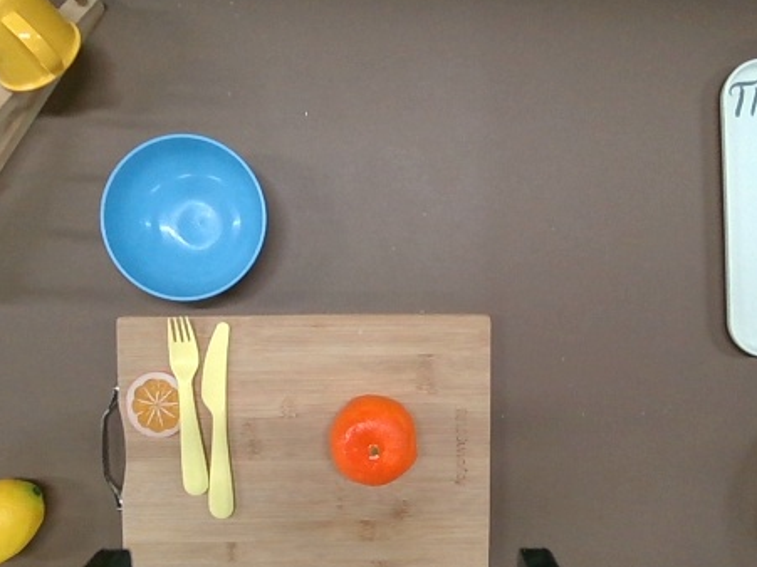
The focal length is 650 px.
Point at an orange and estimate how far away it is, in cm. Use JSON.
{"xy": [371, 435], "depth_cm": 52.1}
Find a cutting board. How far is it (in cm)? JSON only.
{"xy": [304, 524], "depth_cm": 58.0}
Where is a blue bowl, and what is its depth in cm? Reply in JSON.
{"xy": [182, 200], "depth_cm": 56.2}
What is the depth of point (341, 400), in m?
0.576
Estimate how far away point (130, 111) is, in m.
0.573
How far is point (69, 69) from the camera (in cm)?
57.0
